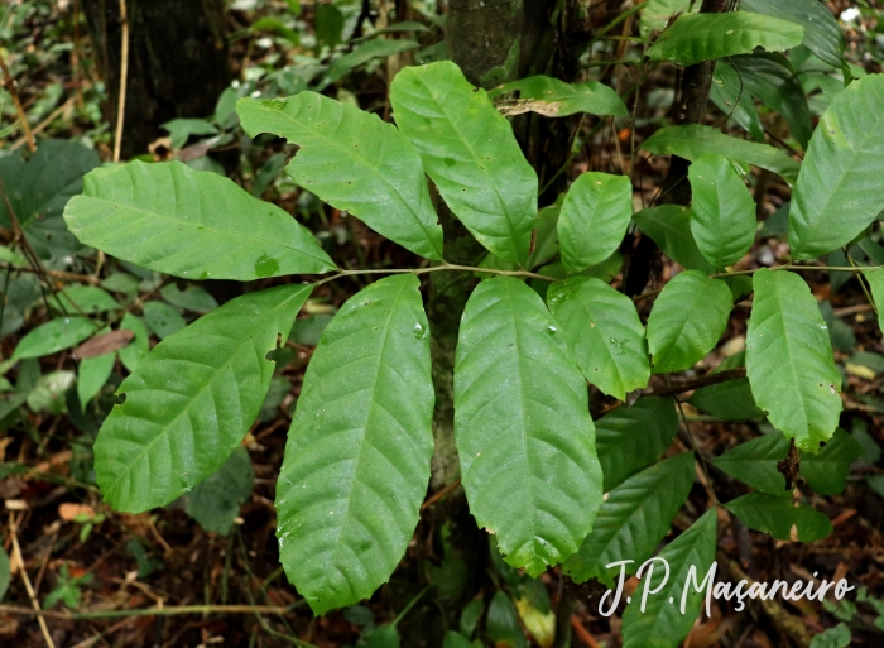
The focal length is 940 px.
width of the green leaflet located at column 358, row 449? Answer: 0.054 meters.
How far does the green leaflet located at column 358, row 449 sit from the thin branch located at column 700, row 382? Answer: 0.185 meters.
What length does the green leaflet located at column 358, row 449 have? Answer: 0.129 meters.
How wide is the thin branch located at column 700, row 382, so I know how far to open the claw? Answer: 0.004 meters.
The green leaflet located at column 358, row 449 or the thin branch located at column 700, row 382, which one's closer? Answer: The green leaflet.
